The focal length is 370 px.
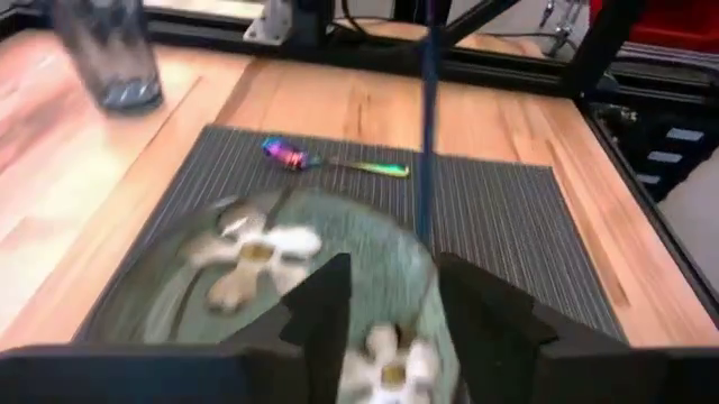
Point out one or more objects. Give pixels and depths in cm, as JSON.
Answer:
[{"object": "shiny spoon", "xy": [325, 161], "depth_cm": 35.3}]

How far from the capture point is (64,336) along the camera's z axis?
0.22 m

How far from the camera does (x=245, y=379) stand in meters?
0.04

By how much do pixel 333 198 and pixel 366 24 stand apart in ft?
1.28

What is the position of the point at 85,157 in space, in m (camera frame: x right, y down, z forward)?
(-0.248, -0.044, 0.323)

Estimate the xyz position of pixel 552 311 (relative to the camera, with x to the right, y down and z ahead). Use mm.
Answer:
(37, 20, 70)

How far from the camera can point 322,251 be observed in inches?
10.26

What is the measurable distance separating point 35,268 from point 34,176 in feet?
0.33

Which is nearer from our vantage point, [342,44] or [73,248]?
[73,248]

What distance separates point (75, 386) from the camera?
0.117ft

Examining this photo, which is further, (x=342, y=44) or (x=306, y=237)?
(x=342, y=44)

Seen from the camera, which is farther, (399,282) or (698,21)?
(698,21)

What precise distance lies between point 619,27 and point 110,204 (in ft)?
1.84

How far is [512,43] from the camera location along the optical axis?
579 mm

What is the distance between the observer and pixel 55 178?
11.91 inches

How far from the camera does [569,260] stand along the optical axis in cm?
29.8

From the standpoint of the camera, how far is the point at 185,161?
0.33 meters

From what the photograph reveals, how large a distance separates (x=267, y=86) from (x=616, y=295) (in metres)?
0.41
